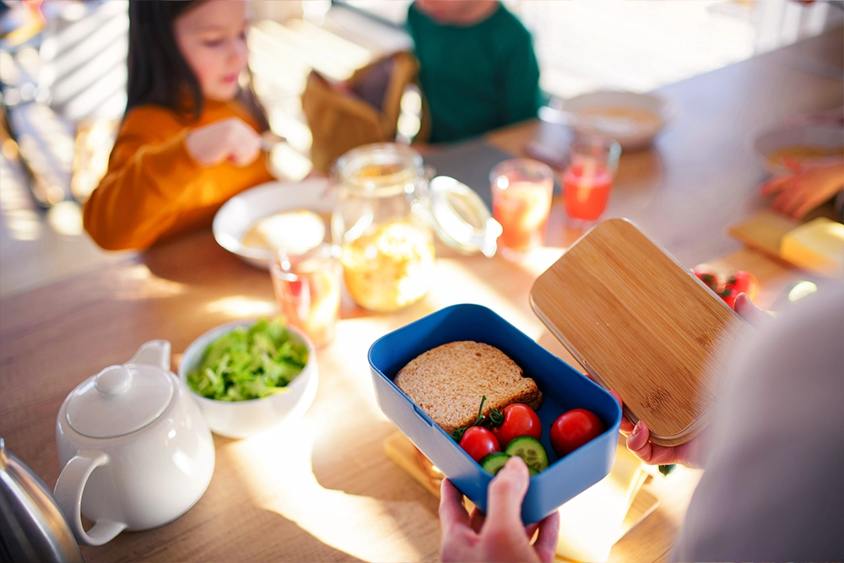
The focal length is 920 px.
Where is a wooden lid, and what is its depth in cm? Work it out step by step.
Location: (640, 327)
Opposite edges: (574, 244), (709, 416)
Apparent size = √((709 - 574)² + (416 - 244)²) = 219 px
Real size ≈ 15.9 cm
Distance from the camera = focal length · real size / apparent size = 920 · 15.9 / 219 = 66.8 cm
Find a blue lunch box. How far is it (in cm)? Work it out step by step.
Location: (536, 368)
Opposite edges: (379, 339), (608, 471)
Apparent size = √((608 - 379)² + (471 - 339)²) = 264 px
Real size ≈ 18.2 cm
Distance from the camera = focal length · real size / apparent size = 920 · 18.2 / 264 = 63.4 cm
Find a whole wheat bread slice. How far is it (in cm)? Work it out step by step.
Location: (465, 382)
Opposite edges: (394, 381), (538, 387)
Apparent size = √((538 - 394)² + (387 - 381)²) = 144 px
Real size ≈ 10.4 cm
Distance from the camera = focal length · real size / apparent size = 920 · 10.4 / 144 = 66.4 cm
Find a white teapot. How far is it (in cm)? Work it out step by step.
Location: (131, 448)
Opposite edges: (100, 544), (163, 340)
Apparent size = √((163 - 100)² + (544 - 340)²) = 214 px
Real size ≈ 15.3 cm
Distance from the camera = focal length · real size / apparent size = 920 · 15.3 / 214 = 65.8 cm
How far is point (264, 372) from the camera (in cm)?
75.1
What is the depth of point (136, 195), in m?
1.023
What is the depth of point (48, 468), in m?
0.737
